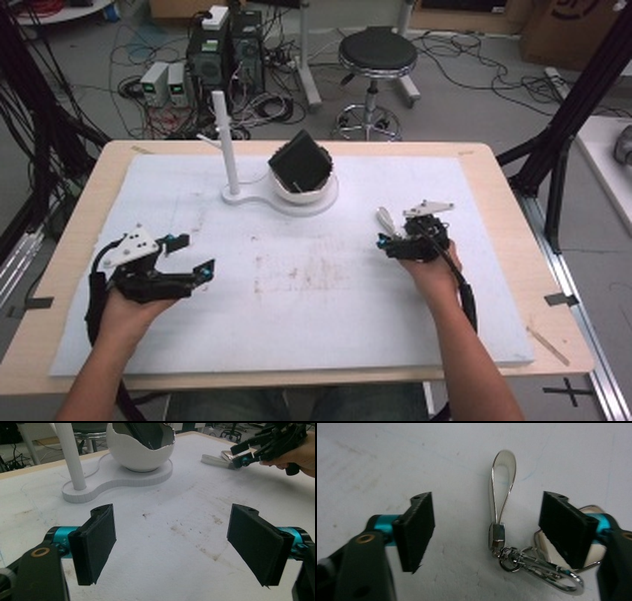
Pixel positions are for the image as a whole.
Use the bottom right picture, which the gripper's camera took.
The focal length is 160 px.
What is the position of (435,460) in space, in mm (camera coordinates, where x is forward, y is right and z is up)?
(156, -37, 49)

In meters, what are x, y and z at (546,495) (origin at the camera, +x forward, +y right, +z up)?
(0.101, 0.045, 0.010)

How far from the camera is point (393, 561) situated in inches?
3.95

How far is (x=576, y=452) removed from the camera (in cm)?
17.9

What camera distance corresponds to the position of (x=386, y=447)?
160mm

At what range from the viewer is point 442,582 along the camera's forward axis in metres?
0.106

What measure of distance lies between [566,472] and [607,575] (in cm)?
12.7

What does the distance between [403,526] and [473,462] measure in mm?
110

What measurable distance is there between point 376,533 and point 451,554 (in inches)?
2.21

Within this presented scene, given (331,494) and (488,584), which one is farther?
(331,494)

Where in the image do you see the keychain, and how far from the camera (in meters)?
(501,534), 0.109 meters

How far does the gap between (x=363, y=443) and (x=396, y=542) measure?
0.467ft

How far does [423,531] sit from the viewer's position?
8.7 centimetres

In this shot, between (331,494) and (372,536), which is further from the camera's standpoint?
(331,494)

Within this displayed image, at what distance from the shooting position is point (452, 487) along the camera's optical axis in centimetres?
14.3

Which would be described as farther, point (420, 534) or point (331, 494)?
point (331, 494)

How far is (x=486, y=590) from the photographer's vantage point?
0.105 metres

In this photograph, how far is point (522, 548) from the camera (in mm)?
121
